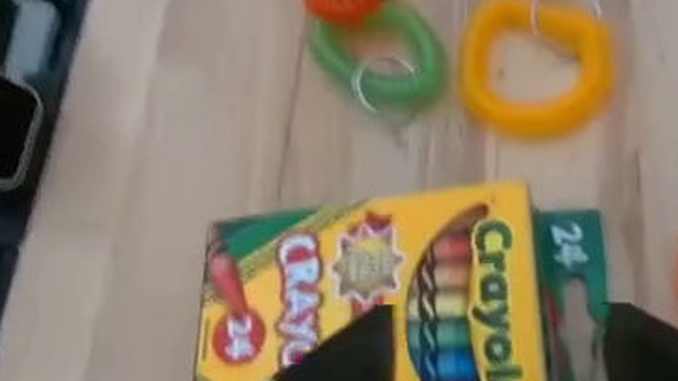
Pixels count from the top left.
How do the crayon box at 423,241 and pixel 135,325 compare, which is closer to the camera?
the crayon box at 423,241
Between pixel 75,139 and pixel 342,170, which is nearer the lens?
pixel 342,170
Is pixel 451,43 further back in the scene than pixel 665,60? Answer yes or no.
yes
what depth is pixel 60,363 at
~0.23 m
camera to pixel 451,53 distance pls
~0.21 m
